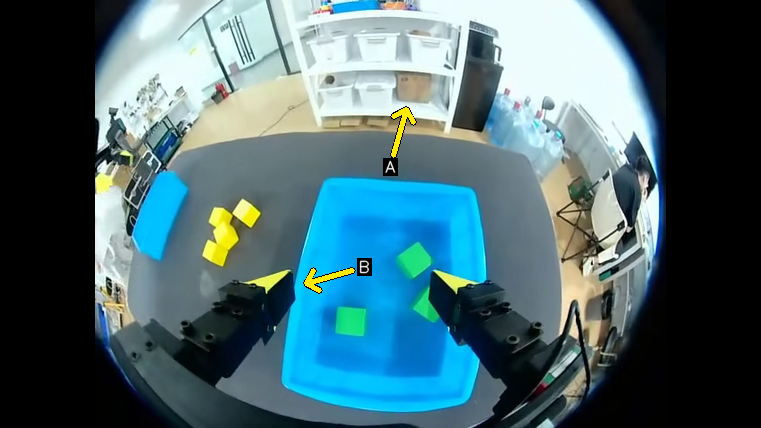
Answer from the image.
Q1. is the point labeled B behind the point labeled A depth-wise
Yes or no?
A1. no

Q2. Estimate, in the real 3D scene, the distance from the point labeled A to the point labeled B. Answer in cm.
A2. 148.9

